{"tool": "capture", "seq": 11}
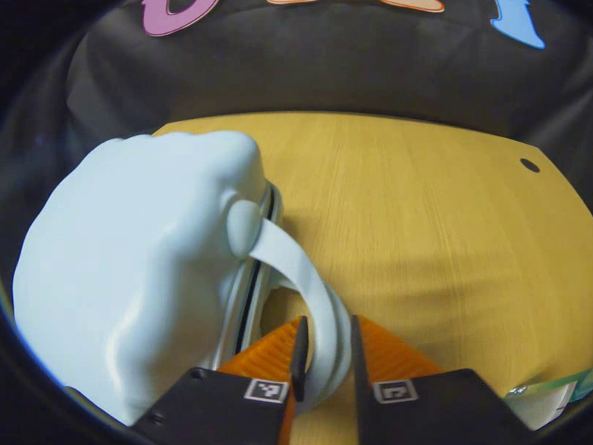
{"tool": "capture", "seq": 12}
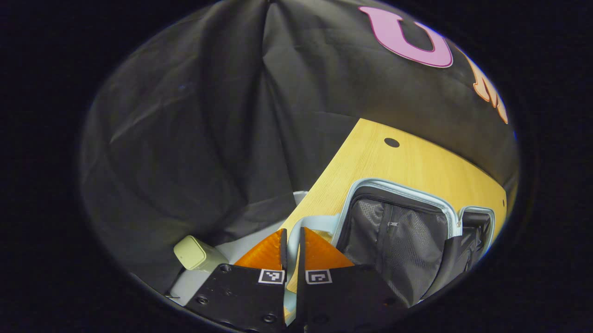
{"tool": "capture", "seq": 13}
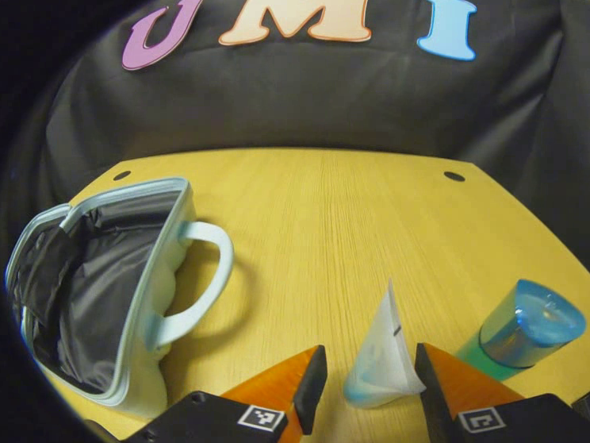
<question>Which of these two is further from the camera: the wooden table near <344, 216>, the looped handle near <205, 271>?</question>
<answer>The wooden table.</answer>
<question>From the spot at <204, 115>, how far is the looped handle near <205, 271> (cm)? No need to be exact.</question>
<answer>51 cm.</answer>
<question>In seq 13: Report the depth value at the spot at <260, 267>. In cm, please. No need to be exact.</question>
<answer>28 cm.</answer>
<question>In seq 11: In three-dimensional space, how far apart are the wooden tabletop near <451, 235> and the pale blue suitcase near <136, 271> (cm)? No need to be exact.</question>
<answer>31 cm.</answer>
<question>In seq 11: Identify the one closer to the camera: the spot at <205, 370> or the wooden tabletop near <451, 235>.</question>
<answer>The spot at <205, 370>.</answer>
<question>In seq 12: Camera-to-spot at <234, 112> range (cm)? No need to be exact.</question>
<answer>47 cm.</answer>
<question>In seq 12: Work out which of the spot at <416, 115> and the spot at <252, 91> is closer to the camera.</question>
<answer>The spot at <416, 115>.</answer>
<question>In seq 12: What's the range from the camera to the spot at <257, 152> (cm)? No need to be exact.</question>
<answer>65 cm.</answer>
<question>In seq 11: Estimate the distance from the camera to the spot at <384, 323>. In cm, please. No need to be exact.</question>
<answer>19 cm.</answer>
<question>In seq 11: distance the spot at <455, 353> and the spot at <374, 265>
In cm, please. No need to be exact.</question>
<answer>14 cm.</answer>
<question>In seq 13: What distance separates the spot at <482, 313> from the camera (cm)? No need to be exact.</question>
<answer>19 cm.</answer>
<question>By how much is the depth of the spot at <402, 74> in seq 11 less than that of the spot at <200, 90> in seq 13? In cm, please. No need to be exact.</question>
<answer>16 cm.</answer>
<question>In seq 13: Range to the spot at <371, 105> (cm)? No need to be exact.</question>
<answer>55 cm.</answer>
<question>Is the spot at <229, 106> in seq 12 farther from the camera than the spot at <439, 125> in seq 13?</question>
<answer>Nope.</answer>
